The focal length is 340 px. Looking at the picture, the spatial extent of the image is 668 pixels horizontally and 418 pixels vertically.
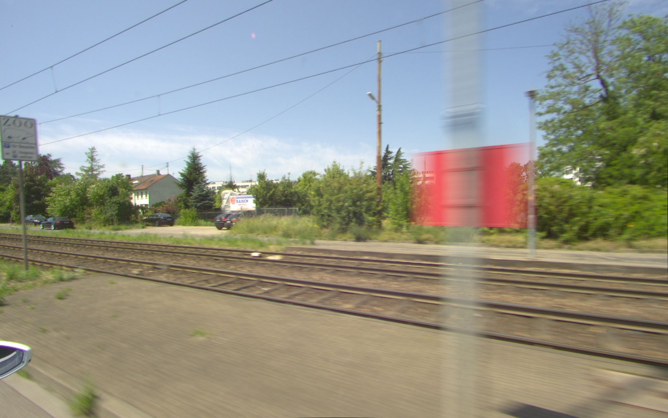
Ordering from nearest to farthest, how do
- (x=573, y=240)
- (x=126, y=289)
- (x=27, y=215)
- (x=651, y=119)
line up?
(x=126, y=289) < (x=573, y=240) < (x=651, y=119) < (x=27, y=215)

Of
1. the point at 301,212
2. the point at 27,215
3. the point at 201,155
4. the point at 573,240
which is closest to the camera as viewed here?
the point at 573,240

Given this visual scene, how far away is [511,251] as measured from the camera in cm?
1354

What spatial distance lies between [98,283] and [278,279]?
11.7 ft

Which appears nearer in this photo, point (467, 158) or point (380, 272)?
point (467, 158)

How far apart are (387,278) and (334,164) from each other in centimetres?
3778

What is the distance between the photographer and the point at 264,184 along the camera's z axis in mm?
33887

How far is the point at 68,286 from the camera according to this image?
21.6ft

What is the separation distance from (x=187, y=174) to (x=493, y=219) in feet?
150

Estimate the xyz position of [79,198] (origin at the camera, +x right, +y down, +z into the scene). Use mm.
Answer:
(-29404, -1924, 39370)

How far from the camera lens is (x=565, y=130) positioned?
2669 cm

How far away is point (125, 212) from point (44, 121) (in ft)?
107

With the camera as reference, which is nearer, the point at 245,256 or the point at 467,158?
the point at 467,158

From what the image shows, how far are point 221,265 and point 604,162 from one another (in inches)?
1106

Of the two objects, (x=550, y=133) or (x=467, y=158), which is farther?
(x=550, y=133)

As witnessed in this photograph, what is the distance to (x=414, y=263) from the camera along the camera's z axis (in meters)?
9.68

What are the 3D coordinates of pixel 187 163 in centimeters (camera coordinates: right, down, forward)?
(-1903, -649, 4420)

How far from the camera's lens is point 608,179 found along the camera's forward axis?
20.8 meters

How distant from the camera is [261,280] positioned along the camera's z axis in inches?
313

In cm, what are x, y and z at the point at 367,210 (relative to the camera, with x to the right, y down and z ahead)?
(197, -28, 2060)

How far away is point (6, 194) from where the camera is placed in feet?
202

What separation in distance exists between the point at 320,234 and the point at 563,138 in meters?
17.2

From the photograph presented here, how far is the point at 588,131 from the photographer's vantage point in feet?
73.2
